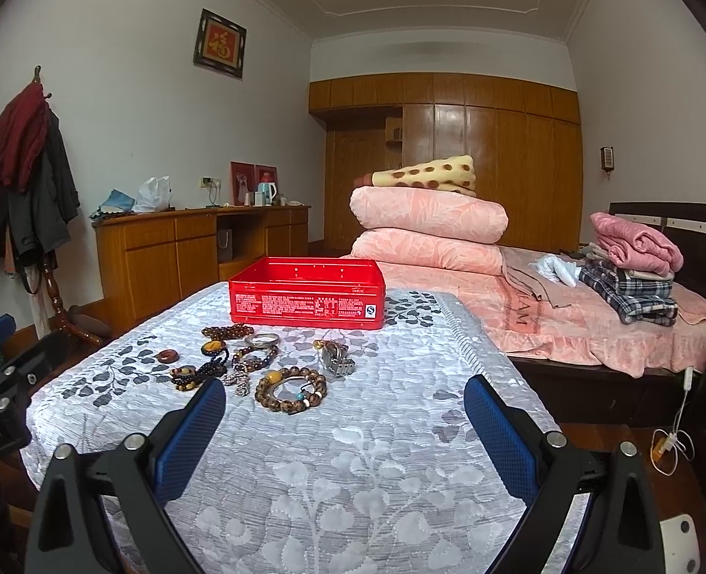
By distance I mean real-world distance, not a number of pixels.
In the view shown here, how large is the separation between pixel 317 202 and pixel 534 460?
4472 millimetres

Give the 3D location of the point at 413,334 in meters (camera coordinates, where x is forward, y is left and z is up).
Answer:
(0.435, -0.090, -0.070)

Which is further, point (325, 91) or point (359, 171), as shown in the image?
point (359, 171)

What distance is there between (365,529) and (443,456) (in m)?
0.091

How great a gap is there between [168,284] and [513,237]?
3513mm

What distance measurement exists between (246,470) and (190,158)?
2.595 meters

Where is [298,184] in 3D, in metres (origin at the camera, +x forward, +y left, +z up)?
(3.747, 0.715, 1.360)

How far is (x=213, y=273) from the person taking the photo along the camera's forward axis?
1977 mm

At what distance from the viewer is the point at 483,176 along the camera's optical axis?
123.64 inches

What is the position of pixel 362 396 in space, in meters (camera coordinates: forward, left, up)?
(0.287, -0.010, -0.110)

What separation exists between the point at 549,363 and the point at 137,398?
1048 mm

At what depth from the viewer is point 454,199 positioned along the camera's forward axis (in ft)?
3.589

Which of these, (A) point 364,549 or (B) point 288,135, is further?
(B) point 288,135

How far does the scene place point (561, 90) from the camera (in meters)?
2.420

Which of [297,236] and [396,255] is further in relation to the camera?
[297,236]

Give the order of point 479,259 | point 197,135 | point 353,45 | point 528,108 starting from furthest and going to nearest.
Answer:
point 353,45
point 528,108
point 197,135
point 479,259

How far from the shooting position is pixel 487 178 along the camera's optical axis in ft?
10.262

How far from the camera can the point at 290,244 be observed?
9.693 feet

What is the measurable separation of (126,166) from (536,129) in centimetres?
412.6

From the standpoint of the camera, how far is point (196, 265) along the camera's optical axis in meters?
1.815

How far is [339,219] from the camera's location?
174.95 inches

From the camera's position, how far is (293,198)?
3672 mm

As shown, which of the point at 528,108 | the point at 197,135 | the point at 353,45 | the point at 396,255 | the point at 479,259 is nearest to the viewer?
the point at 479,259
